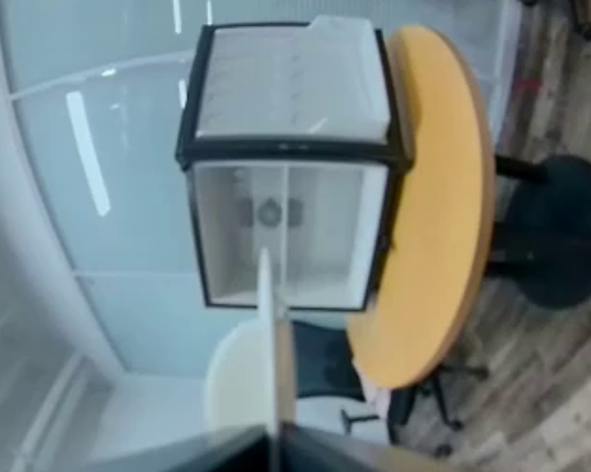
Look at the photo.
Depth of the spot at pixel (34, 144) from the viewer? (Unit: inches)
44.4
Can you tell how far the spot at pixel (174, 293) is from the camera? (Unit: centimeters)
158.4
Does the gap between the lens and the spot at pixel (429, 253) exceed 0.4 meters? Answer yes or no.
Yes.
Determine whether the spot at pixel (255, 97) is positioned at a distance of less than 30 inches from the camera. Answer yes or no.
Yes.
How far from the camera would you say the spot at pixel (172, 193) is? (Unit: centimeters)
129.1
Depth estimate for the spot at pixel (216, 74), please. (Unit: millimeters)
589
